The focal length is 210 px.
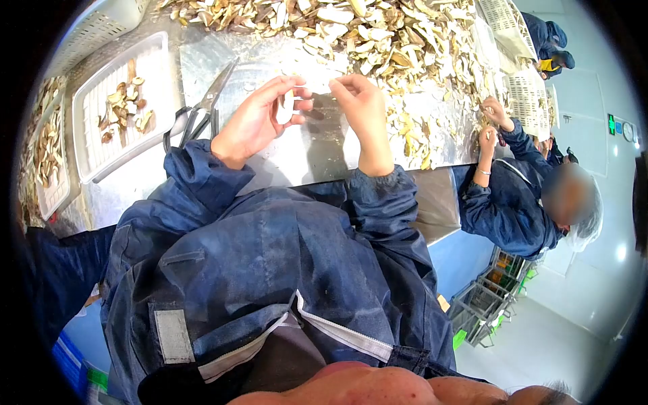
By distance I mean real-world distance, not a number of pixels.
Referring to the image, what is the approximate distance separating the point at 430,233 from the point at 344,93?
2.216 ft

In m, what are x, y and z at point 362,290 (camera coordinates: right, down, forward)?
(0.024, 0.079, 0.177)

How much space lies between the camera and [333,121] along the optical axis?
37.4 cm

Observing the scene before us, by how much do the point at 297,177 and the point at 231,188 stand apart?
0.461 ft

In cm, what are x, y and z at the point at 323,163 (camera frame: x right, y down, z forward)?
(-2.3, -7.6, 38.9)

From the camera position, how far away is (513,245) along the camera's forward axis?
51.8cm

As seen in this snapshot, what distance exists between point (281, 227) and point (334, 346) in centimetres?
12.1

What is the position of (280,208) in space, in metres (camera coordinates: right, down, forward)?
(-0.057, 0.004, 0.209)

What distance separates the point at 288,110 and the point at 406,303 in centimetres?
31.4

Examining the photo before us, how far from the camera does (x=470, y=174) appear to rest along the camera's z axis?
798 mm

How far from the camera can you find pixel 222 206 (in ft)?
0.89

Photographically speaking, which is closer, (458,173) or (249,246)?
(249,246)

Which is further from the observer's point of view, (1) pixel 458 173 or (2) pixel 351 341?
(1) pixel 458 173

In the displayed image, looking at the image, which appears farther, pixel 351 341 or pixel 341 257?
pixel 341 257

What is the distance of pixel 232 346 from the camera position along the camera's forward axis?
0.10m

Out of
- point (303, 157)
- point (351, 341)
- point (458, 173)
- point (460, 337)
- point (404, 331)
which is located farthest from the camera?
point (460, 337)

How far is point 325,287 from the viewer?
0.568 ft

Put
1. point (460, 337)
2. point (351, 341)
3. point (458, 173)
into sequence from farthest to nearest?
1. point (460, 337)
2. point (458, 173)
3. point (351, 341)

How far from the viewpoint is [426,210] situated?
2.910 ft

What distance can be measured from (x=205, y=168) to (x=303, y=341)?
21.1 centimetres

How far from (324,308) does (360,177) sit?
227 mm

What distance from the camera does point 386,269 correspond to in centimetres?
26.6

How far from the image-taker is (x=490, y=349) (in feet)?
5.57
